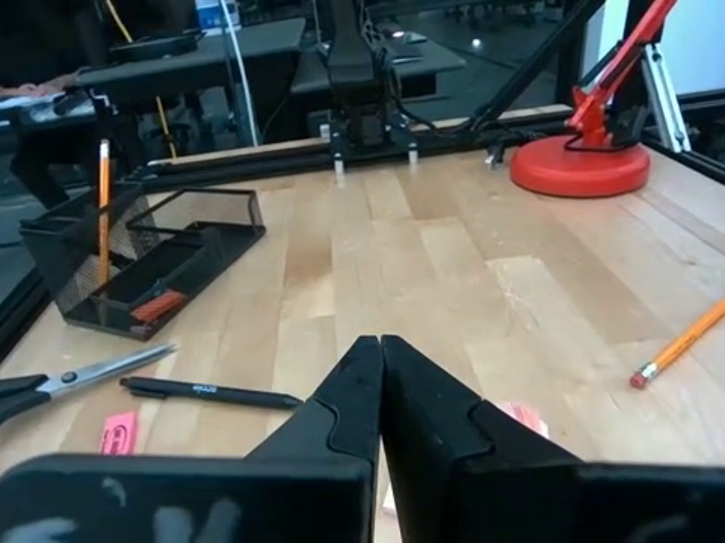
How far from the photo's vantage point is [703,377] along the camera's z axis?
31.9cm

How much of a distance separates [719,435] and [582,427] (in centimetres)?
6.9

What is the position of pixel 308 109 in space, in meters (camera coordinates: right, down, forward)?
(-0.114, -0.339, 1.016)

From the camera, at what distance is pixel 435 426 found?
67mm

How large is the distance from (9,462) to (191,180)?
489 mm

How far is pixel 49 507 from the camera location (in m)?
0.034

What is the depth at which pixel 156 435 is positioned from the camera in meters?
0.309

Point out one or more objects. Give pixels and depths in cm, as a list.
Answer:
- orange pencil (104,196): 43.9 cm
- pink eraser (120,435): 30.4 cm
- black pen (210,394): 33.0 cm
- black organizer (142,260): 46.4 cm

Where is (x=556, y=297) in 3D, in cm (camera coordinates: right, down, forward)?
(15.3, 2.1, 40.3)

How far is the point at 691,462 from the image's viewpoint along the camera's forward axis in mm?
269

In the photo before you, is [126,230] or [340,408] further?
[126,230]

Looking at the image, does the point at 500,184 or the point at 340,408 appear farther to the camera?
the point at 500,184

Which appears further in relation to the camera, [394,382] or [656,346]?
[656,346]

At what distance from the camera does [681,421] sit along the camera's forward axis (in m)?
0.291

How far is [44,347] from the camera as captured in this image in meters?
0.402

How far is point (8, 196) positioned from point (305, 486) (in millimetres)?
4042

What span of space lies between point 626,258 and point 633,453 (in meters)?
0.216

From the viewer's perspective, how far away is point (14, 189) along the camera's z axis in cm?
317.9
